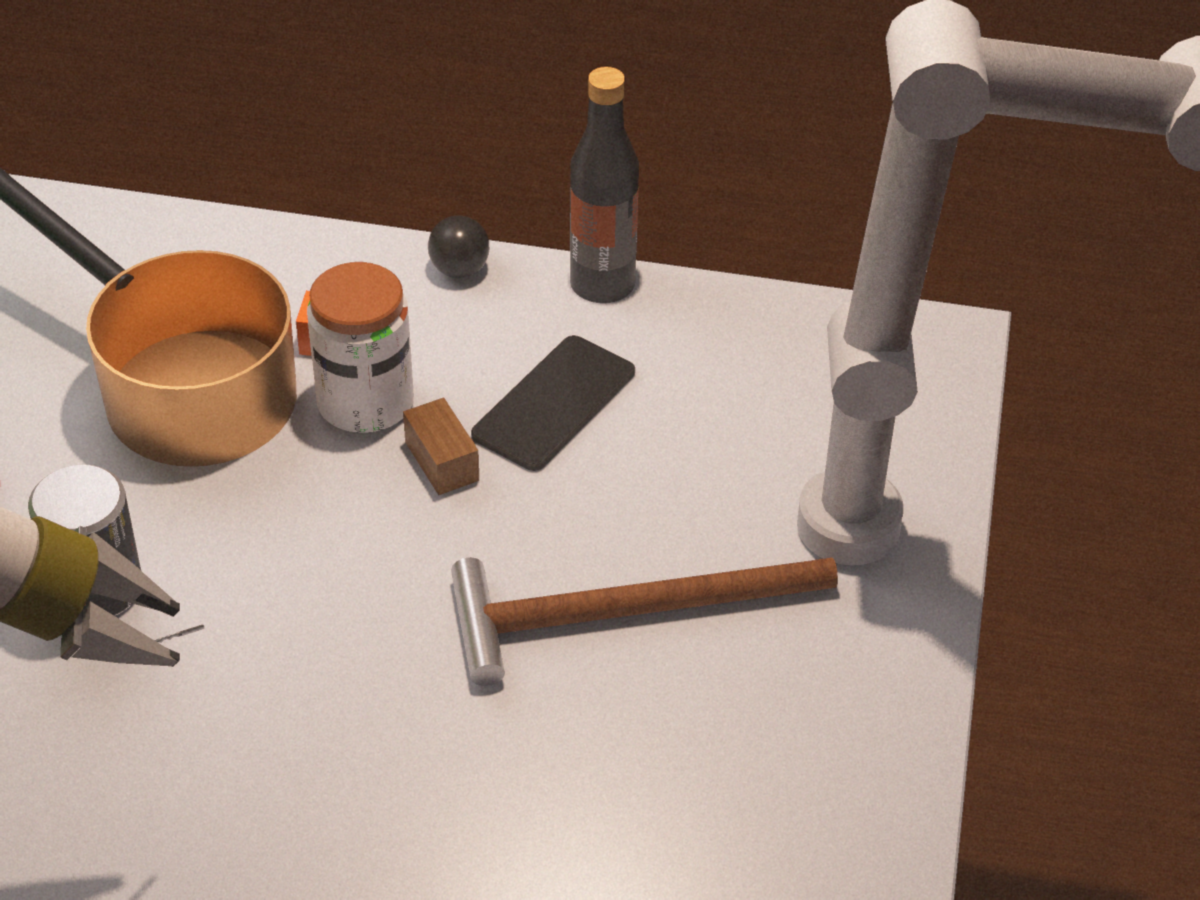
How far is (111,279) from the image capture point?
1.953m

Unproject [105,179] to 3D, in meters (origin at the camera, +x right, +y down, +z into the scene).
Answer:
(-0.786, -0.430, 3.636)

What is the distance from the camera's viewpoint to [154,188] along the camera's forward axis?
3.622 metres

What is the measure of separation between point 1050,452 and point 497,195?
97.3cm

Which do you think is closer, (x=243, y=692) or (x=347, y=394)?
(x=243, y=692)

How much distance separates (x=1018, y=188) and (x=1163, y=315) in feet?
1.132

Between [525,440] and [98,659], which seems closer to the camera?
[98,659]

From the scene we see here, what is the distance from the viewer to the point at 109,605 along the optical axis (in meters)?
1.801

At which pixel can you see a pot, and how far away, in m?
(181,344), 2.025 m

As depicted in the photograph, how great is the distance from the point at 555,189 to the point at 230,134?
1.790 ft

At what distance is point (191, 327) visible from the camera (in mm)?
2032

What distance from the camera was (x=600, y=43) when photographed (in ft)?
12.793

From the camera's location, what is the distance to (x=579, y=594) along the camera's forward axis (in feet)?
5.925

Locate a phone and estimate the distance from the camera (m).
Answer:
[553,402], 1.976 m

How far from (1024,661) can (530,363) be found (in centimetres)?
120.3

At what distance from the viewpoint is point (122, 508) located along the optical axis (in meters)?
1.755

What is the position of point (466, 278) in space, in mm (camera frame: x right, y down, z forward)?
(-122, -157, 2096)

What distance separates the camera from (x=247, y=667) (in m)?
1.784

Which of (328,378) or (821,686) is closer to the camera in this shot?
(821,686)
